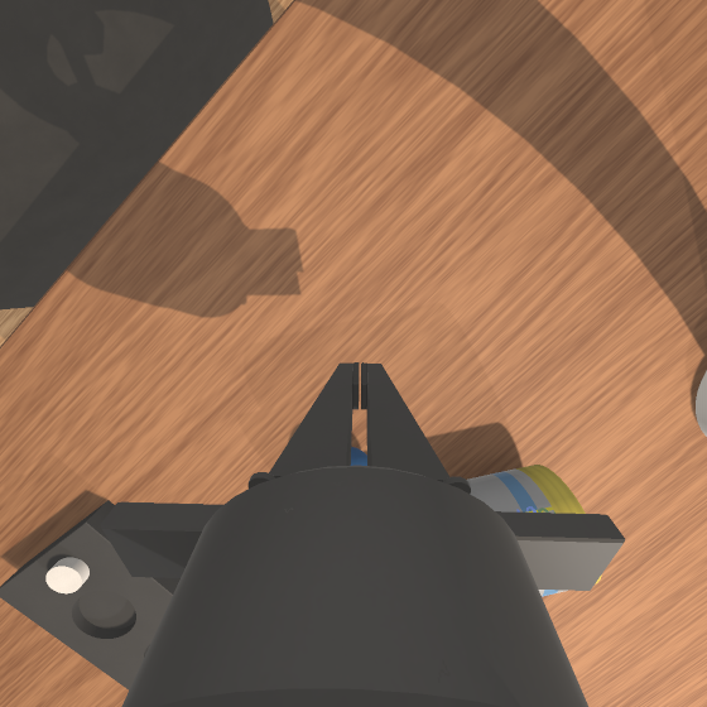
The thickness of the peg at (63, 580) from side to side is 0.021 m.
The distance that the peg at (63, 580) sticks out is 0.006 m.
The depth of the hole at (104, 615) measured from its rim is 0.006 m.
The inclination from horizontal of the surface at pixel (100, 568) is 0°.
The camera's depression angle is 77°.
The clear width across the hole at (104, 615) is 0.040 m.
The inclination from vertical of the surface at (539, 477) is 1°.
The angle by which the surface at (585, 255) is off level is 0°.
